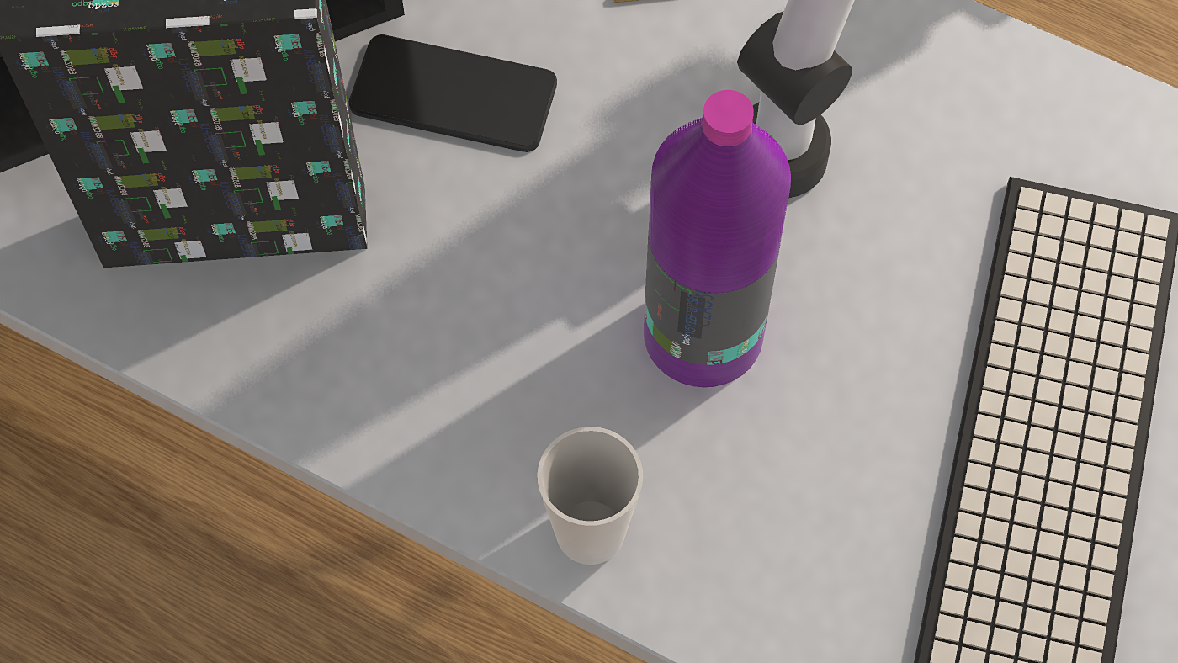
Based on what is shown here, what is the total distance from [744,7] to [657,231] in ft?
1.210

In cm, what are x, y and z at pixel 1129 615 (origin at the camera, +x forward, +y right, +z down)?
(141.3, 37.2, 19.5)

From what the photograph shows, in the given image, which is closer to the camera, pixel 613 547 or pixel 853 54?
pixel 613 547

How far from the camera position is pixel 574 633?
81.07 inches

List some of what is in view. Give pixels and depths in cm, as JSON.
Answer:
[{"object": "bottle", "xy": [713, 243], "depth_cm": 128.3}, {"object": "phone", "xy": [453, 92], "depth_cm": 158.2}]

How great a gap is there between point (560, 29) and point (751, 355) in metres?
0.325

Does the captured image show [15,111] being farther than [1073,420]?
Yes

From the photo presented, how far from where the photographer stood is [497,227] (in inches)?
60.71

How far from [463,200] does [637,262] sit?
14.1 cm

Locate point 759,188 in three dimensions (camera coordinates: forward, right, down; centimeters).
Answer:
(126.3, 10.5, -8.8)

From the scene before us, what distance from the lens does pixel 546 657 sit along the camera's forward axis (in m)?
2.049

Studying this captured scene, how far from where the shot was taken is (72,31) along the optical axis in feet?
4.104

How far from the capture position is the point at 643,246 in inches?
60.43

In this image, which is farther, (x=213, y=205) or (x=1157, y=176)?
(x=1157, y=176)

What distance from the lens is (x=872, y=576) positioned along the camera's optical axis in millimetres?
1425

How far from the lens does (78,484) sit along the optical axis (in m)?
2.128

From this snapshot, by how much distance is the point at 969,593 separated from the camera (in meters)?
1.405

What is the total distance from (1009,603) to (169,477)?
1.028 m
